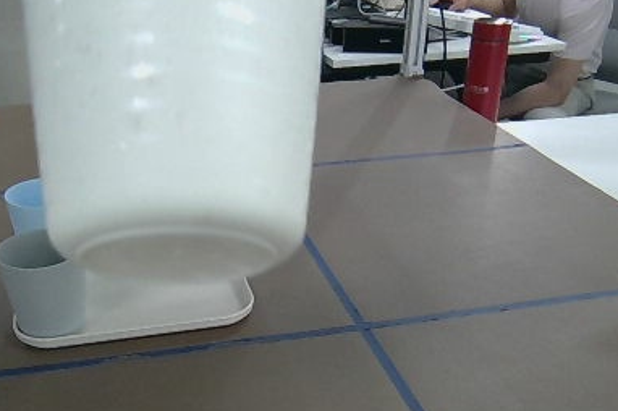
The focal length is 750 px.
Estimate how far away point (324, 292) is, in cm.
74.3
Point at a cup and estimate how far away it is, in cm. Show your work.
Pixel: (44, 285)
Opposite edges: (28, 231), (62, 334)
Size in the image = sqrt((62 - 28)^2 + (334 - 231)^2) = 108 px
True size ≈ 9.7 cm
Distance from the camera = focal length * true size / size in the image = 750 * 9.7 / 108 = 67.4 cm
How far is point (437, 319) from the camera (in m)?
0.69
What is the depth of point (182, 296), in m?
0.73
